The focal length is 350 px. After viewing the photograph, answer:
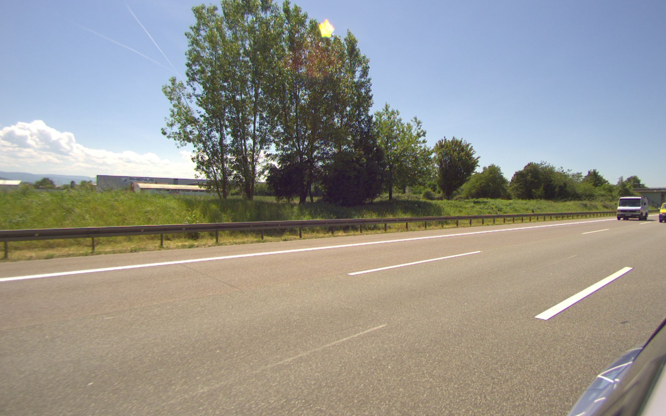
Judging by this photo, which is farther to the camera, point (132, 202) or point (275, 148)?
point (275, 148)

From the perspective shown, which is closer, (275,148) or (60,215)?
(60,215)

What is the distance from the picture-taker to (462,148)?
39314 millimetres

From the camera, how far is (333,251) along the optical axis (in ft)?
36.7

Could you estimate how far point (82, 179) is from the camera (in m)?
15.3

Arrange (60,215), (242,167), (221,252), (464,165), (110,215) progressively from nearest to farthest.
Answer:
(221,252), (60,215), (110,215), (242,167), (464,165)

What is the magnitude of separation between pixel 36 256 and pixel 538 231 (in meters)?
21.8

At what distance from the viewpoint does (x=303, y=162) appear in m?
23.1

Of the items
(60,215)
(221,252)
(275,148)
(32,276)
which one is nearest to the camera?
(32,276)

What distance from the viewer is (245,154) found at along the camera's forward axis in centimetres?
2444

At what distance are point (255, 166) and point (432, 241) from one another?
13.2m

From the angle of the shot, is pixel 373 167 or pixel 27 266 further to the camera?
pixel 373 167

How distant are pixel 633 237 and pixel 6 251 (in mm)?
24341

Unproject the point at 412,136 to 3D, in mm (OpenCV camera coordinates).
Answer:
(7026, -6104, 30968)

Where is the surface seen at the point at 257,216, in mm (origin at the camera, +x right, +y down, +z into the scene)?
(-3836, 391, 17641)

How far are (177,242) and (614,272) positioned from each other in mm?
13182

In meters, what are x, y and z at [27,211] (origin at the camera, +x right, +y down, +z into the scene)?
(-11.16, 0.13, 12.63)

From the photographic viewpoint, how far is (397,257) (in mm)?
9810

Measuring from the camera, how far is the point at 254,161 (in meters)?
23.7

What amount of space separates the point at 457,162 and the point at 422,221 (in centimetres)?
1681

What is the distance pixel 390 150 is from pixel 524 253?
21.4m

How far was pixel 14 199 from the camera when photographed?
13560 mm

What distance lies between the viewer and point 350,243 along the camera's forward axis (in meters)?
13.5
